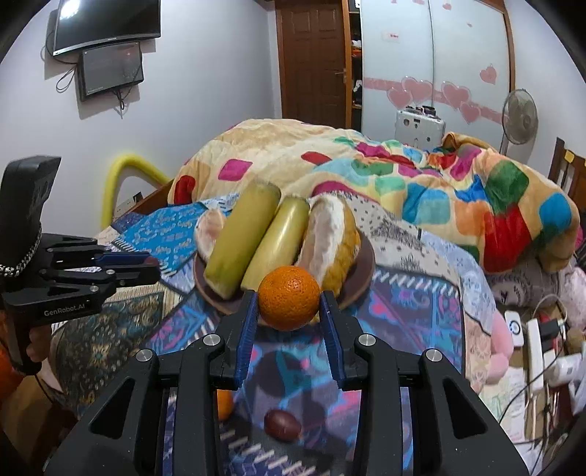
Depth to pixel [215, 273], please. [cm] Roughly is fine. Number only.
19

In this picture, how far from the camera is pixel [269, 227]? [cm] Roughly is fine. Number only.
21

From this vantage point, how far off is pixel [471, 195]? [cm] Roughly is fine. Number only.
45

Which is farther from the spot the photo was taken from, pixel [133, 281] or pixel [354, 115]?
pixel [354, 115]

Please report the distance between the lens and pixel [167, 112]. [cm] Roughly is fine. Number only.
118

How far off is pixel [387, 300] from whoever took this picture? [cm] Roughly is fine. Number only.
20

